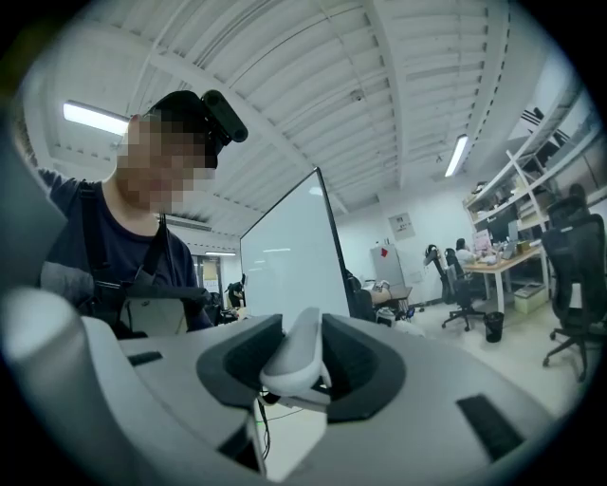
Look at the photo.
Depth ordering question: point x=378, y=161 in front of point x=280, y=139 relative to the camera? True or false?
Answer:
False.
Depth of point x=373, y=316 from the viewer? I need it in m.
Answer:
1.10 meters.
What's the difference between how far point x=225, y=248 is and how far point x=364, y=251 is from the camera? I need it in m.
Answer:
1.41 meters.
